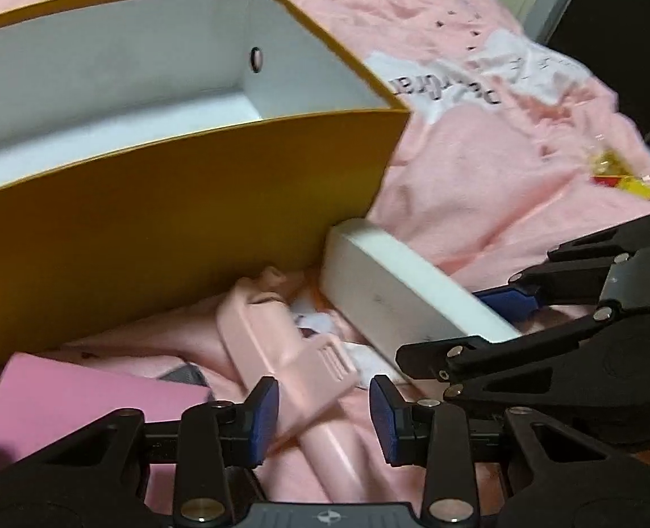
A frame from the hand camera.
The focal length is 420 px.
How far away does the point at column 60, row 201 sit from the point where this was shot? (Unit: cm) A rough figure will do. 14 cm.
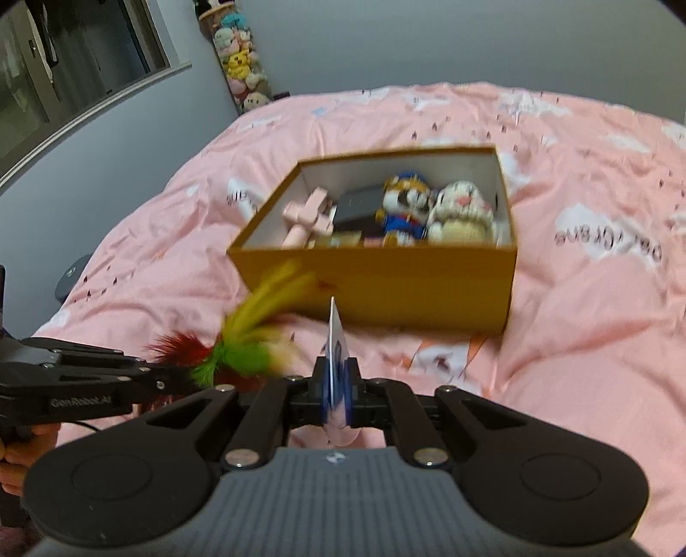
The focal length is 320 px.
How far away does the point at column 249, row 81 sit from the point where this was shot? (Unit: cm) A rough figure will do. 176 cm.
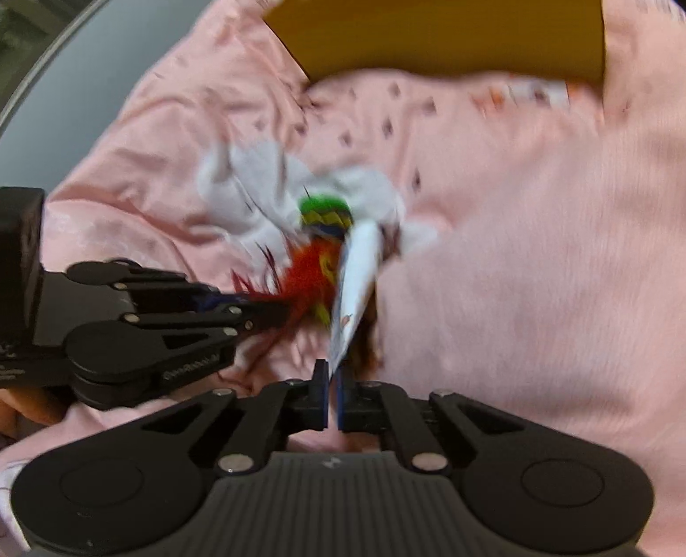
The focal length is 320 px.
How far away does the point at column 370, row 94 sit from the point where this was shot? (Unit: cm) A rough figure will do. 25 cm.
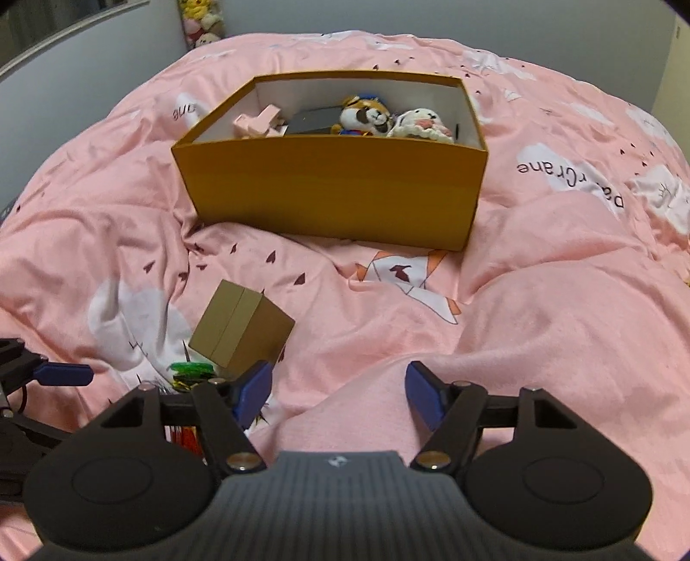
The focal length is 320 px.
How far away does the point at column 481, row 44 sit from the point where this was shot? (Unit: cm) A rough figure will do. 139 cm.
